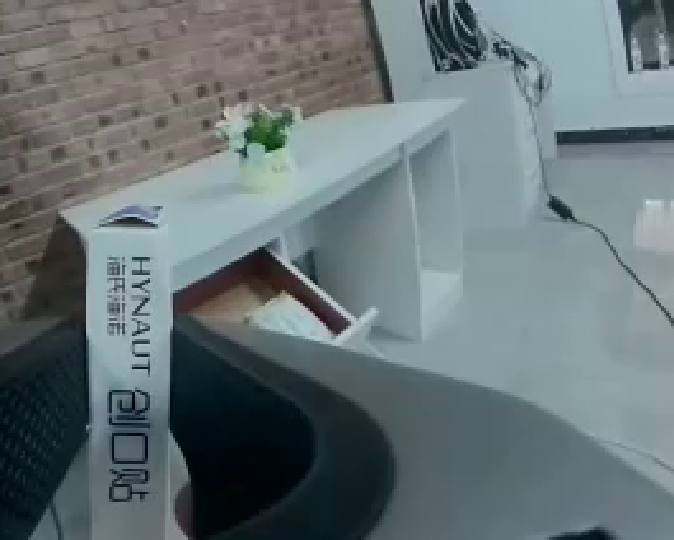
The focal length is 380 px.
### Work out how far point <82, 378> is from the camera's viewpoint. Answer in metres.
about 0.093 m

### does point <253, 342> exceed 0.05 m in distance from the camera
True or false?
true

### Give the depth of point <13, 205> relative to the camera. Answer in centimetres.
about 78.3 cm

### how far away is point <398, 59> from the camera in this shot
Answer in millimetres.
about 1830 mm

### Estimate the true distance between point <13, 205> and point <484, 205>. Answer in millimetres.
about 1905 mm

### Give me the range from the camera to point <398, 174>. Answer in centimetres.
about 118.9 cm

